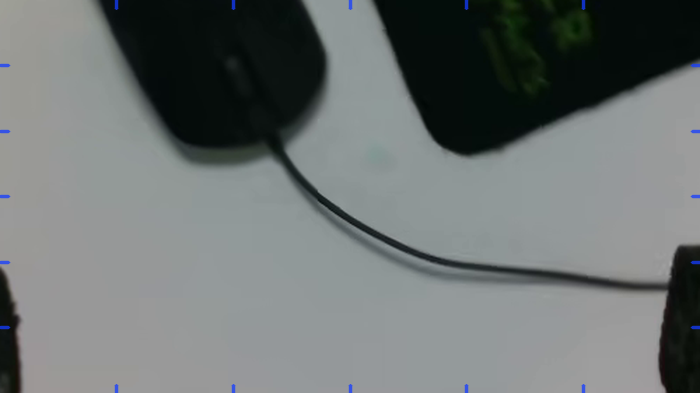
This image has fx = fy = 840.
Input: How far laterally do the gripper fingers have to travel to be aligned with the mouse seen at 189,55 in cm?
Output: left: 4.2
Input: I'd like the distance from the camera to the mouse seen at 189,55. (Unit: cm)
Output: 25.8
